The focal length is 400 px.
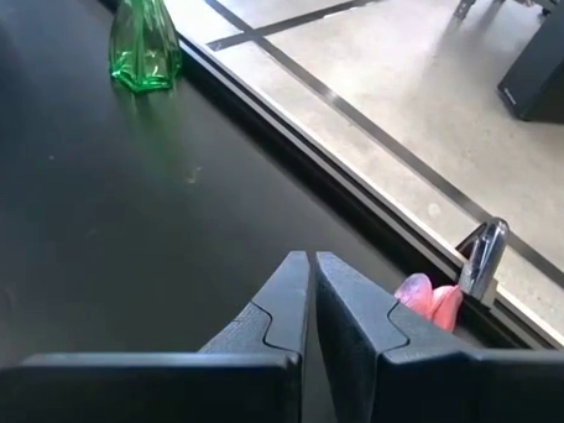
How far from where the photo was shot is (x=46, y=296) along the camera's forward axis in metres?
0.234

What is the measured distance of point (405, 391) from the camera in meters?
0.052

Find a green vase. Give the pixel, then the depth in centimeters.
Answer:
[145,41], 32.8 centimeters

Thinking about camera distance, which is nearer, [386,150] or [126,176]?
[126,176]

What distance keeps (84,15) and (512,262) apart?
148.7cm

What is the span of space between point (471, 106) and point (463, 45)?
1.869 ft

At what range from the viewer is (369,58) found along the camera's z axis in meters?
2.008

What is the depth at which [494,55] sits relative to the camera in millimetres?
2259

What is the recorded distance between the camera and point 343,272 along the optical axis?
0.088 metres

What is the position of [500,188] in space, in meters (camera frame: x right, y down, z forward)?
(0.891, -0.094, 1.628)

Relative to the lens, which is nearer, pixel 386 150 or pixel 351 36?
pixel 386 150

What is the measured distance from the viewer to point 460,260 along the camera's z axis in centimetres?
28.8

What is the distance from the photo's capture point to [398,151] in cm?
164.2

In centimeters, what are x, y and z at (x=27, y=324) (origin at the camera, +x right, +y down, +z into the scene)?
(-14.2, 6.3, 22.3)

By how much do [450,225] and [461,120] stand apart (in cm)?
65.1

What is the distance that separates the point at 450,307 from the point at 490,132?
1856mm

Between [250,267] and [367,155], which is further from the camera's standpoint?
[367,155]

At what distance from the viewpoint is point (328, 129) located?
1.643 metres
